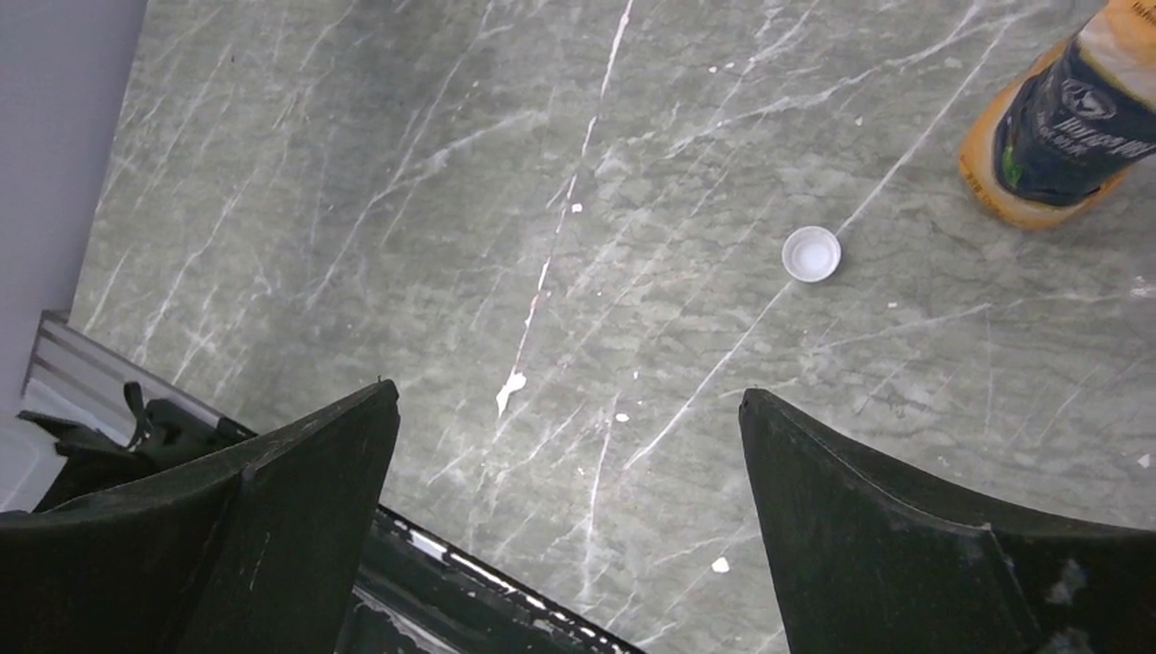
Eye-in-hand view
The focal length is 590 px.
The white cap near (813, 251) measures 3.1 cm across.
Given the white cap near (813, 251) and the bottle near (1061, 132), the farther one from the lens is the white cap.
